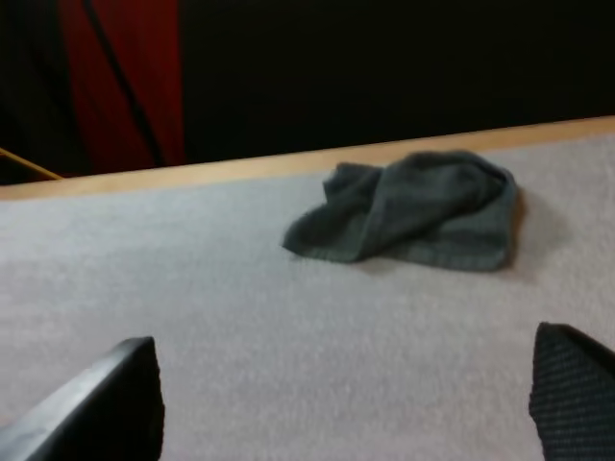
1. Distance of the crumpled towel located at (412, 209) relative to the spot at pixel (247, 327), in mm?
205
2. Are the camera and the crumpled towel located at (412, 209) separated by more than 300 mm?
Yes.
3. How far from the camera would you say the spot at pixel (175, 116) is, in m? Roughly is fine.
1.38
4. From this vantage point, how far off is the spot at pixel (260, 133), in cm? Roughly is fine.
136
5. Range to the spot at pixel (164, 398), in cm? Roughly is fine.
51
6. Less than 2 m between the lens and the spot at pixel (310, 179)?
Yes.
